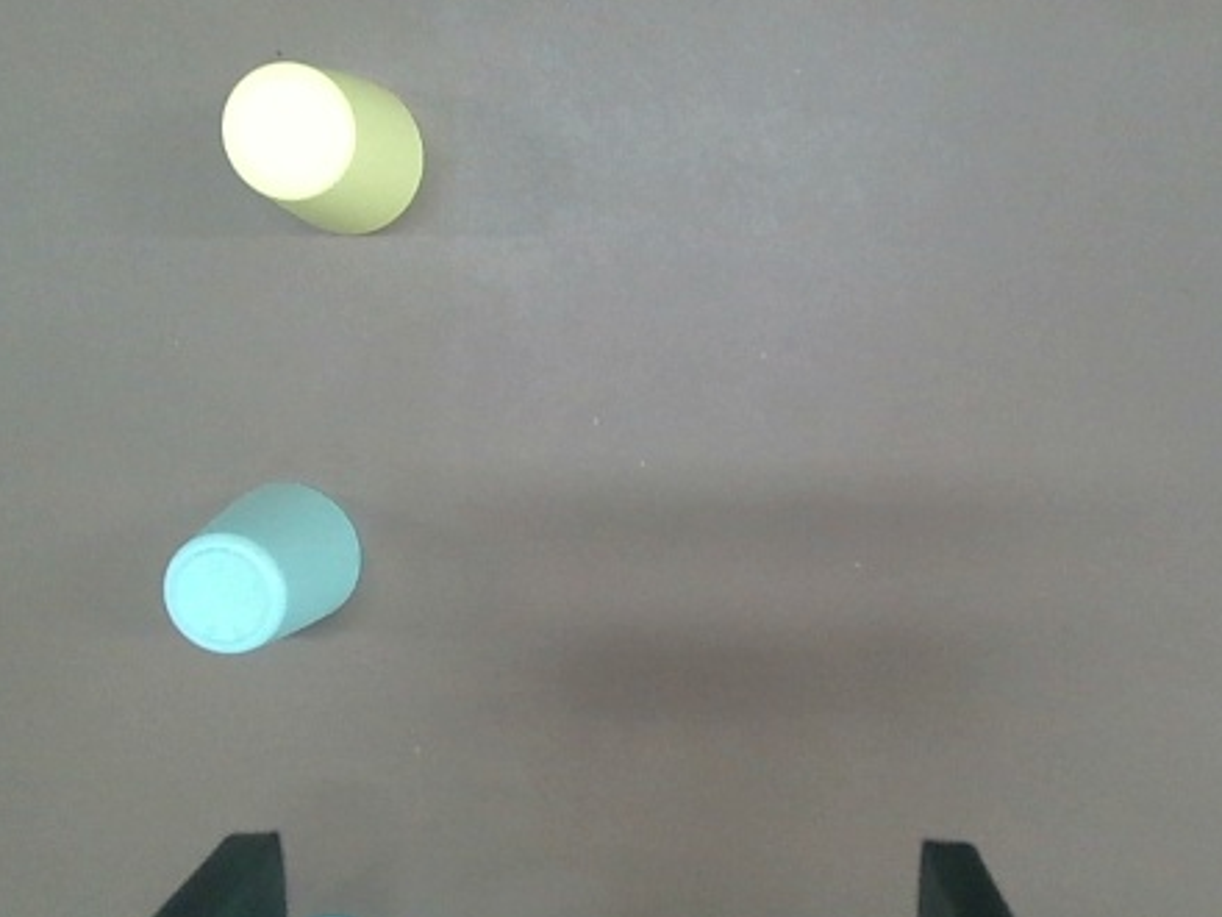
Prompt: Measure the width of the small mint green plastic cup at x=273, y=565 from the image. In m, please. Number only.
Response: 0.068

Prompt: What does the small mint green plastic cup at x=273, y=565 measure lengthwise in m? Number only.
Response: 0.100

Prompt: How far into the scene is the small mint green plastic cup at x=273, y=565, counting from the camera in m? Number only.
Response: 0.479

